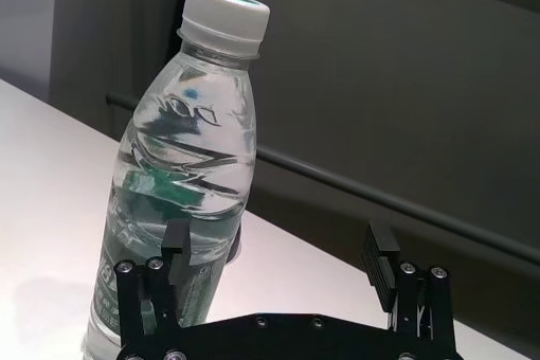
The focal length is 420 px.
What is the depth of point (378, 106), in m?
0.794
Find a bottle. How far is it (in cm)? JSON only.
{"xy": [185, 160], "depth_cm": 16.6}
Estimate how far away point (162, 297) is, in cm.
13.5
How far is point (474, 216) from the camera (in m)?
0.823
